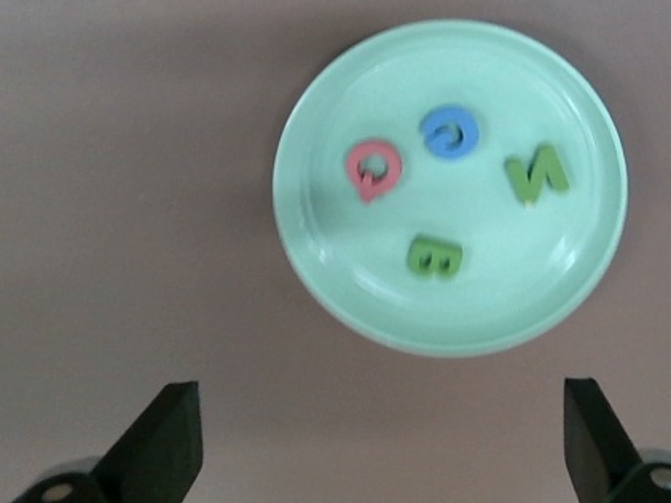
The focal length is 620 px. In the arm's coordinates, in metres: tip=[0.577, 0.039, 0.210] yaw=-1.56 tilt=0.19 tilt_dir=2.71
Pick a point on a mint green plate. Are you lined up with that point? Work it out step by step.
Mint green plate: at (534, 260)
Going straight down, the gripper lands at: (428, 168)
Offset right in the picture ≈ 0.063 m
Offset up in the picture ≈ -0.057 m
Picture right, in the arm's axes = (cos(yaw), sin(yaw)) = (cos(-1.56), sin(-1.56)) = (0.011, -1.000)
Picture up, in the arm's axes = (-sin(yaw), cos(yaw)) = (1.000, 0.011)
Move = offset right × picture right + offset up × picture up = 0.063 × (0.011, -1.000) + (-0.057) × (1.000, 0.011) = (-0.056, -0.064) m
Goal = tip + move = (0.577, 0.039) + (-0.056, -0.064) = (0.521, -0.025) m
Distance to move = √((-0.056)² + (-0.064)²) = 0.085 m
Lined up (within 0.02 m)? 0.085 ≥ 0.02, so no
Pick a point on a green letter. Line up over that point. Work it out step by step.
Green letter: at (544, 171)
Going straight down, the gripper lands at: (428, 168)
Offset right in the picture ≈ 0.067 m
Offset up in the picture ≈ 0.000 m
Picture right, in the arm's axes = (cos(yaw), sin(yaw)) = (cos(-1.56), sin(-1.56)) = (0.011, -1.000)
Picture up, in the arm's axes = (-sin(yaw), cos(yaw)) = (1.000, 0.011)
Move = offset right × picture right + offset up × picture up = 0.067 × (0.011, -1.000) + 0.000 × (1.000, 0.011) = (0.001, -0.067) m
Goal = tip + move = (0.577, 0.039) + (0.001, -0.067) = (0.578, -0.028) m
Distance to move = √(0.001² + (-0.067)²) = 0.067 m
Lined up before the move (within 0.02 m)? 0.067 ≥ 0.02, so no
